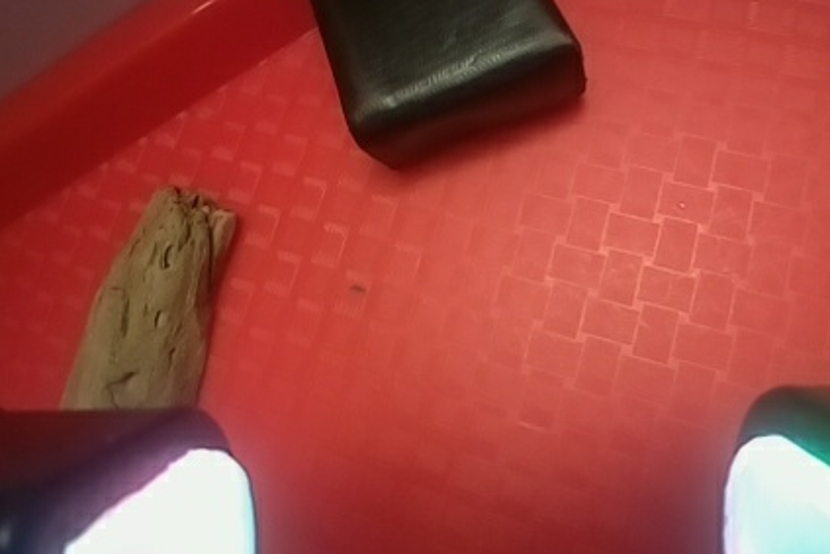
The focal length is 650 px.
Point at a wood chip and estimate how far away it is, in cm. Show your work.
Position in the image: (151, 306)
Edge pixels: (99, 289), (212, 322)
Apparent size = √((212 − 99)² + (322 − 289)²) = 118 px
True size ≈ 2.5 cm
Distance from the camera = focal length × true size ÷ apparent size = 650 × 2.5 ÷ 118 = 13.8 cm
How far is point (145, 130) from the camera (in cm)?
14.6
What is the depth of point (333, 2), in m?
0.123
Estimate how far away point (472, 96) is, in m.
0.115
